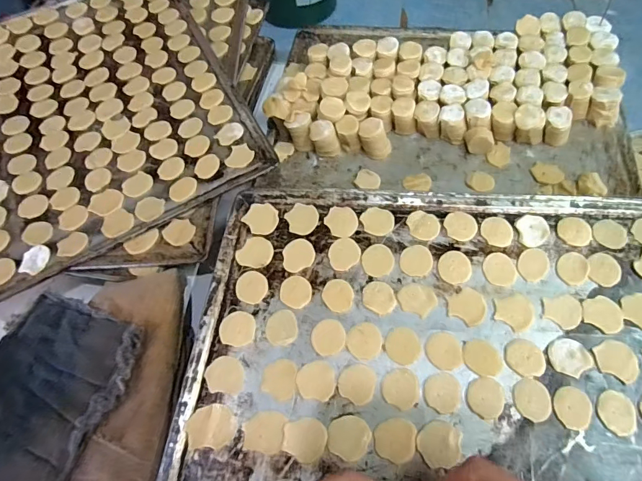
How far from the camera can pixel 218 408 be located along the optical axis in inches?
13.00

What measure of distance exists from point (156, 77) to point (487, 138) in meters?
0.431

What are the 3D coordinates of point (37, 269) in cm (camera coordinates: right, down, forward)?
(-28.1, 2.8, 44.1)

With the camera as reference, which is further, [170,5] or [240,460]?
[170,5]

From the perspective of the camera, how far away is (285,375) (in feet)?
1.116

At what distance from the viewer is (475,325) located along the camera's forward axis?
336mm

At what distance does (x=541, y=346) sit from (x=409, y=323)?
10.8cm

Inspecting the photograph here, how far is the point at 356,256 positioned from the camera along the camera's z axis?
378 millimetres

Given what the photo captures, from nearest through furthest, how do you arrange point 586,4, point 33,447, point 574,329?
point 574,329, point 33,447, point 586,4

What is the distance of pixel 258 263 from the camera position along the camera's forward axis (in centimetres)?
38.9

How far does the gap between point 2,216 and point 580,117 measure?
68.1cm

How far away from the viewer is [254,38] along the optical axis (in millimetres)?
576

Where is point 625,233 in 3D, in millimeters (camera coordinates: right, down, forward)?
(281, -6, 347)

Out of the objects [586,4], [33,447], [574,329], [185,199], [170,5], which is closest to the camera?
[574,329]

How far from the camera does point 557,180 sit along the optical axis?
44.6 centimetres

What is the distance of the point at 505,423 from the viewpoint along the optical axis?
0.990ft

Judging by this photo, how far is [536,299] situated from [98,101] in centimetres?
56.0

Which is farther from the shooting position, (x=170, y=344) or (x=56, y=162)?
(x=56, y=162)

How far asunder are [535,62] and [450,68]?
108mm

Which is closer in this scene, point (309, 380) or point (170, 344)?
point (309, 380)

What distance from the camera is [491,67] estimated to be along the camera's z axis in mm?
495

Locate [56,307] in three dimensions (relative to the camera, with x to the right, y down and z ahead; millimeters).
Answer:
(-273, 69, 460)

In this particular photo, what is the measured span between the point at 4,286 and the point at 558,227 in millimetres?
538
